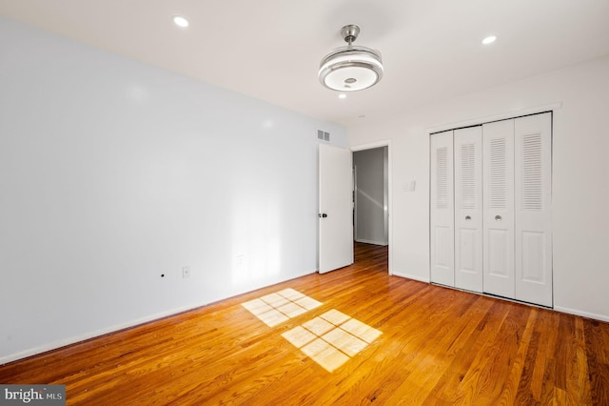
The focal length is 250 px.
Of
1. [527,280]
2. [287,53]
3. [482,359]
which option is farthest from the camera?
[527,280]

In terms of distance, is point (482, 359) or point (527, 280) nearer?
point (482, 359)

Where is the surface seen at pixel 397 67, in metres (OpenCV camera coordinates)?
(0.96, -1.41, 2.57)

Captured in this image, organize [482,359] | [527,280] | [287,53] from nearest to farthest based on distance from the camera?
[482,359] < [287,53] < [527,280]

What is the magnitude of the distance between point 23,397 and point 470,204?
14.6 feet

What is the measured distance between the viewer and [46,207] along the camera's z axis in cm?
202

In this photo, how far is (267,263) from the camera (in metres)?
3.52

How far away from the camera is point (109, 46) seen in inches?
88.0

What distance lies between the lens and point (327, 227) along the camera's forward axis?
4.18 meters

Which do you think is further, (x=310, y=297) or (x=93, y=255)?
(x=310, y=297)

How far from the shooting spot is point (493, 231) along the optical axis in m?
3.07

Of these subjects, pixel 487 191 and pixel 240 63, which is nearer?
pixel 240 63

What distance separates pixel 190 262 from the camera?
2.79 metres

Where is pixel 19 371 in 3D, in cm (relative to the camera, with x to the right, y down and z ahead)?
(-205, 121, 178)

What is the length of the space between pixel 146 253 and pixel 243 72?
2138 millimetres

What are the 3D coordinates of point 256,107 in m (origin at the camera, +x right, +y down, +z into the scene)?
(-0.66, -1.30, 3.37)

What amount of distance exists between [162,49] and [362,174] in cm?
560

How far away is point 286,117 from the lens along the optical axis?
148 inches

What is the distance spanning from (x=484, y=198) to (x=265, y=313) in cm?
301

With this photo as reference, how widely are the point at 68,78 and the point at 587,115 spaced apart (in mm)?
4889

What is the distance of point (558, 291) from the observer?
2.66 meters

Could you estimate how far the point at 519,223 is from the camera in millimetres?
2891

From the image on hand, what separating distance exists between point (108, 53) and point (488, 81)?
402 centimetres
